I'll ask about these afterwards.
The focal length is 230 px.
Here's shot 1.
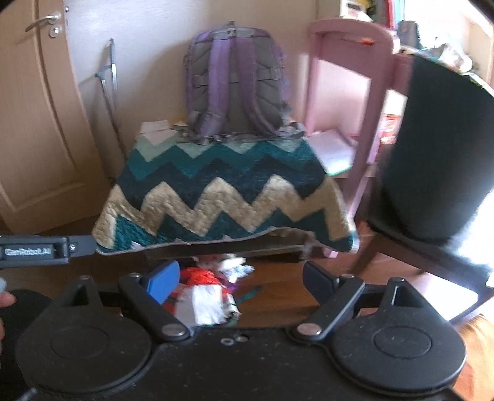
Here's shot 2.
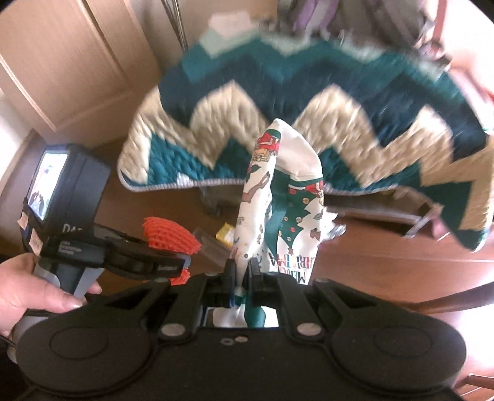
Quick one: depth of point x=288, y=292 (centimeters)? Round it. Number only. 8
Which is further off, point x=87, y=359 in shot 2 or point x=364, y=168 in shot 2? point x=364, y=168 in shot 2
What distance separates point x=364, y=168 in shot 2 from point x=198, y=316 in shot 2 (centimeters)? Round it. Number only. 34
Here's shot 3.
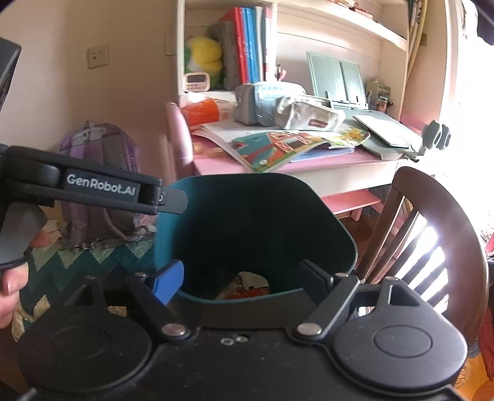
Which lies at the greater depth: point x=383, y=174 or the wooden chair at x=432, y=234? point x=383, y=174
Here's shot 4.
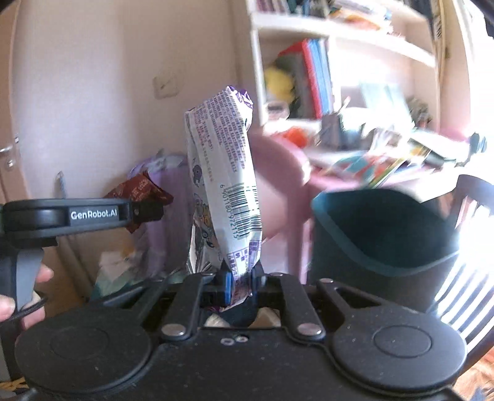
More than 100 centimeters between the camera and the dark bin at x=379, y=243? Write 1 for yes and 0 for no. 0
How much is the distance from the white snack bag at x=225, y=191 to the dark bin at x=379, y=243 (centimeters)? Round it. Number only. 43
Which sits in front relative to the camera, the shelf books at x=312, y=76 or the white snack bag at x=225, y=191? white snack bag
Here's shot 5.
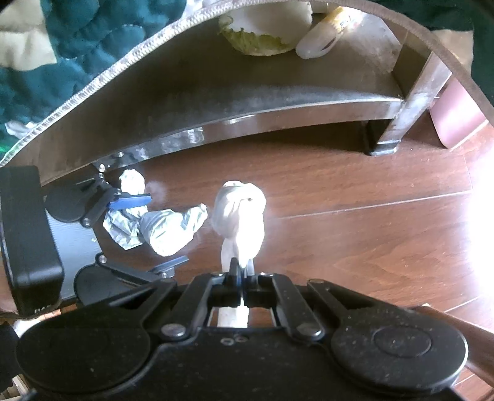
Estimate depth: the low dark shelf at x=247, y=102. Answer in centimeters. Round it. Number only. 16
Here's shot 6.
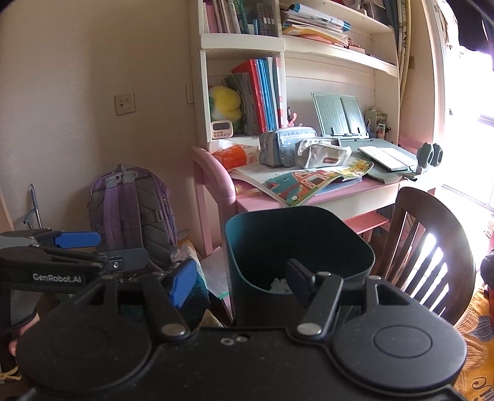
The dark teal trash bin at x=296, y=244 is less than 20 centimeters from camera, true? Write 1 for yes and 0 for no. 0
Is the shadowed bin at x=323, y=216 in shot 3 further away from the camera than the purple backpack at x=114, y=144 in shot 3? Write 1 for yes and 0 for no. 0
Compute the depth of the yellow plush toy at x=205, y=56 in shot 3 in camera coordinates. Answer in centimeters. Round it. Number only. 58
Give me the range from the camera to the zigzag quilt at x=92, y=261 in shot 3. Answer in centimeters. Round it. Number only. 63
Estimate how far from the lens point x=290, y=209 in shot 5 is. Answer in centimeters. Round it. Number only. 25
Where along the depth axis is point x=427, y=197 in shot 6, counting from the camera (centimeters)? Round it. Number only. 42
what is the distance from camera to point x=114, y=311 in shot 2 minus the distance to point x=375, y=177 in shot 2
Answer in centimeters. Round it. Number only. -27
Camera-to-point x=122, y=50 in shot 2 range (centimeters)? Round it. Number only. 56
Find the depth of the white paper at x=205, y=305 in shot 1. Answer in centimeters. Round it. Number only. 63
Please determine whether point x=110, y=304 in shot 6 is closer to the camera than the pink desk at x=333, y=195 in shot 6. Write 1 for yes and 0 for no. 1
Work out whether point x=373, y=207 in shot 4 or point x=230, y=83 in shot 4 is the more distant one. point x=230, y=83 in shot 4
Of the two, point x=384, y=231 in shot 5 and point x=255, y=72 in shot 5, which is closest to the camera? point x=255, y=72 in shot 5
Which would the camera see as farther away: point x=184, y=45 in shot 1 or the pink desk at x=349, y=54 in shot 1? point x=184, y=45 in shot 1
